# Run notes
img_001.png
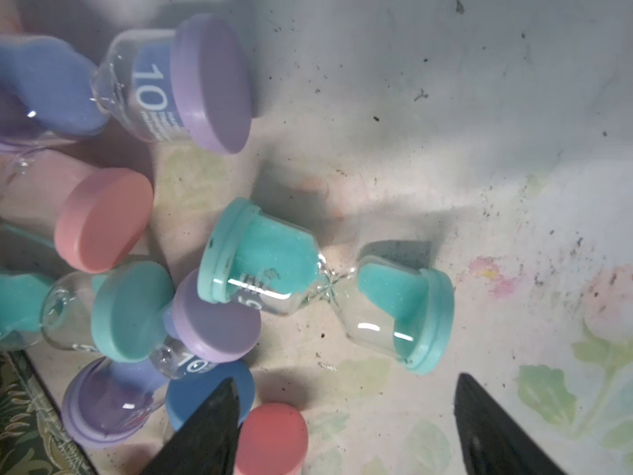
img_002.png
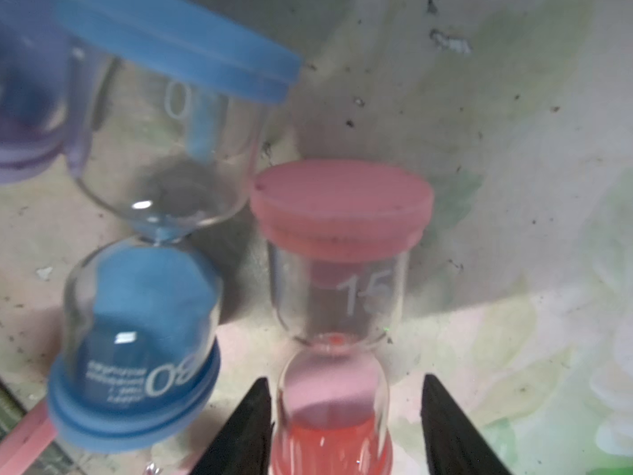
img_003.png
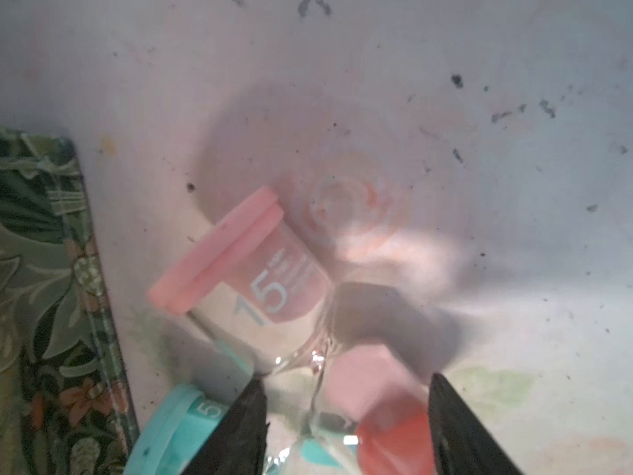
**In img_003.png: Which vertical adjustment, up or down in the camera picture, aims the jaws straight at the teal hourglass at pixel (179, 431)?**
down

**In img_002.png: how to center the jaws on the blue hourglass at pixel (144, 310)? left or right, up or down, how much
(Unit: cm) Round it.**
left: 5 cm / up: 3 cm

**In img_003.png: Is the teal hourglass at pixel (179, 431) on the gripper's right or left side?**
left

